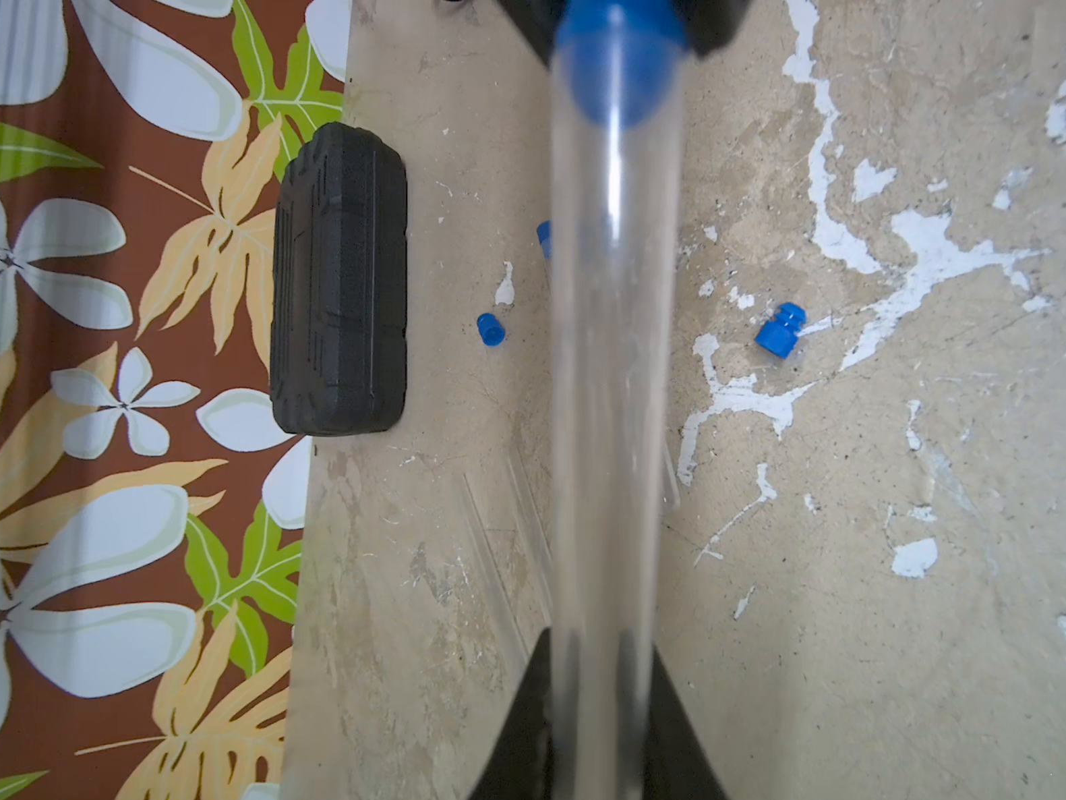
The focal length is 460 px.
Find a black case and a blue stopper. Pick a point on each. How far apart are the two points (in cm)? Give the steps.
Black case: pixel (337, 383), depth ≈ 35.4 cm
Blue stopper: pixel (778, 338), depth ≈ 19.4 cm
Gap in the image plane ≈ 27.9 cm
Depth gap = 35.4 − 19.4 = 16.0 cm
Distance = √(gap in the image plane² + depth gap²) = √(27.9² + 16.0²) = 32.2 cm
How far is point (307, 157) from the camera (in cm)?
40.6
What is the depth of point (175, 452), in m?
0.454
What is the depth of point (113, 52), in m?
0.402
